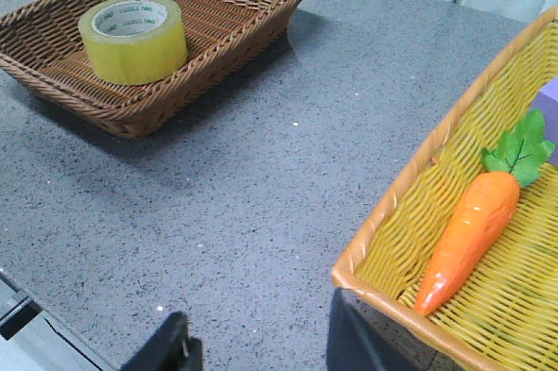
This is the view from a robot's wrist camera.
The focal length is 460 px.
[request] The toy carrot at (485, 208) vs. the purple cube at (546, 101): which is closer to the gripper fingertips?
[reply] toy carrot
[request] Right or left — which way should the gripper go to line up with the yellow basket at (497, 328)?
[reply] right
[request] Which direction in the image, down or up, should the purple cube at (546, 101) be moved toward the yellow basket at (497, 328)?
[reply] down
